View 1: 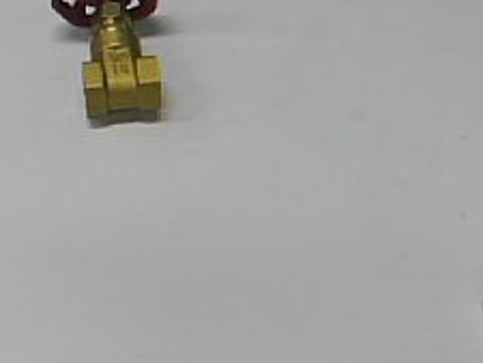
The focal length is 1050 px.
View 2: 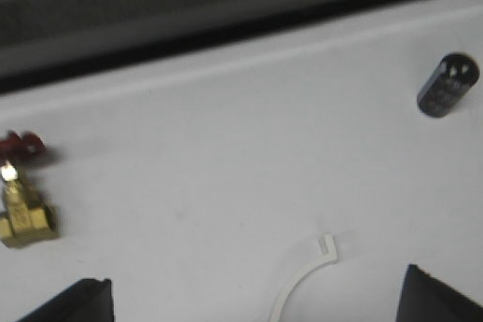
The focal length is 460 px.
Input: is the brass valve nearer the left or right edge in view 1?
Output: left
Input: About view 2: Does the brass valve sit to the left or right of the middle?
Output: left
